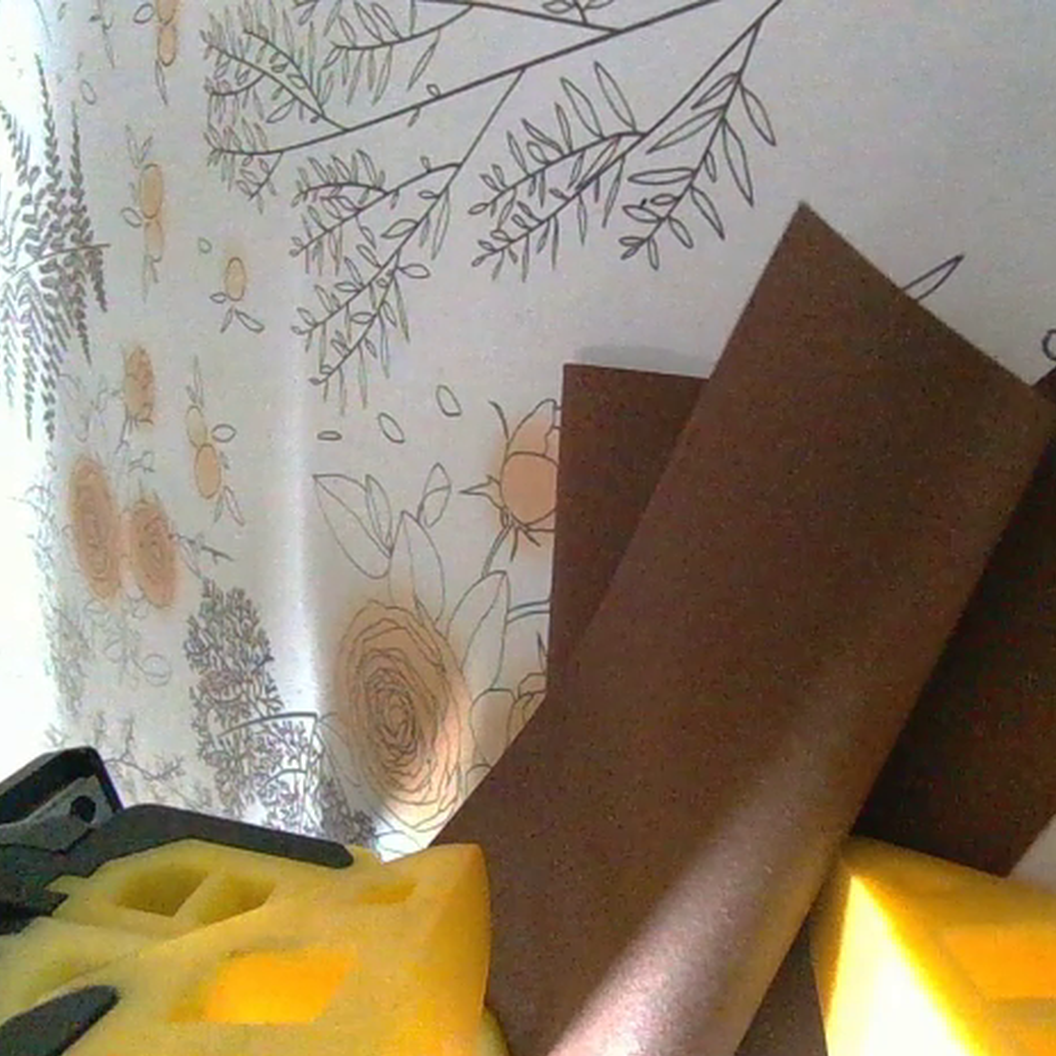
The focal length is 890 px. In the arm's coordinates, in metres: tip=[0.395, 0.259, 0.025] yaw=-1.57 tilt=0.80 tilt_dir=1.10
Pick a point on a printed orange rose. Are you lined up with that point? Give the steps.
Printed orange rose: pixel (92, 496)
Spot straight below the gripper: (654, 886)
Gap right in the image ≈ -0.211 m
Gap up in the image ≈ 0.036 m
Image right, in the arm's axes = (cos(yaw), sin(yaw)) = (cos(-1.57), sin(-1.57)) = (0.001, -1.000)
Image up, in the arm's axes = (-sin(yaw), cos(yaw)) = (1.000, 0.001)
Move = gap right × image right + gap up × image up = -0.211 × (0.001, -1.000) + 0.036 × (1.000, 0.001) = (0.036, 0.211) m
Goal = tip + move = (0.395, 0.259) + (0.036, 0.211) = (0.431, 0.470) m
Distance to move = √(0.036² + 0.211²) = 0.214 m
Lined up (within 0.02 m)? 0.214 ≥ 0.02, so no
